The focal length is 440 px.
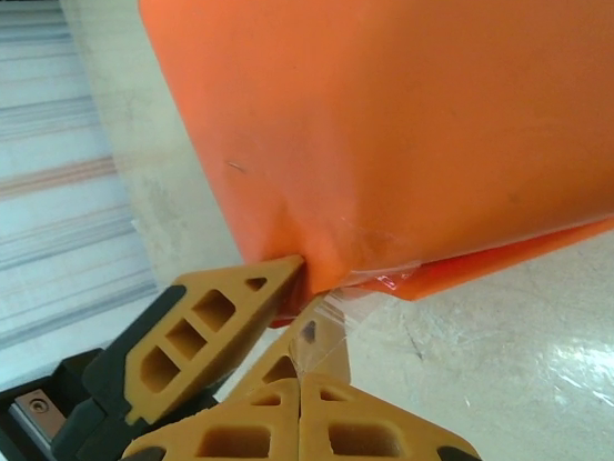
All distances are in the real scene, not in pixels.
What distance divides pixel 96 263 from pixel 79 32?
359 millimetres

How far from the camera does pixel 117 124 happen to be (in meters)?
0.609

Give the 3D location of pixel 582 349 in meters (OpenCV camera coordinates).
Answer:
(0.094, 0.040, 0.148)

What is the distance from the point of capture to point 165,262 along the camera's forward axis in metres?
0.621

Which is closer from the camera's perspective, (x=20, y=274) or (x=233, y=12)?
(x=233, y=12)

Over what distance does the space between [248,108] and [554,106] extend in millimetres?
89

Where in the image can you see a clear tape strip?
[331, 321]

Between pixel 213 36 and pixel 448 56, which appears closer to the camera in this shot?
pixel 448 56

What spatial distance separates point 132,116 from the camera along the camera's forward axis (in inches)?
20.76

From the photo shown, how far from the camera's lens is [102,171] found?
740mm

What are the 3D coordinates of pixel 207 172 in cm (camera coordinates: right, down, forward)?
(-4.1, -2.3, 17.8)

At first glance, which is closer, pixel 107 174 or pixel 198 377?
pixel 198 377

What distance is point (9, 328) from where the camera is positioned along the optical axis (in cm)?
65.9

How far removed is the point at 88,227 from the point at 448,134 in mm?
756

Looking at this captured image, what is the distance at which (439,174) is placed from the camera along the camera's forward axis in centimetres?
8.2

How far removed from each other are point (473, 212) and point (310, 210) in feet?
0.172

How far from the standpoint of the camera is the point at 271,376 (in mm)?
122

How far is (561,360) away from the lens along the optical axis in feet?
0.511
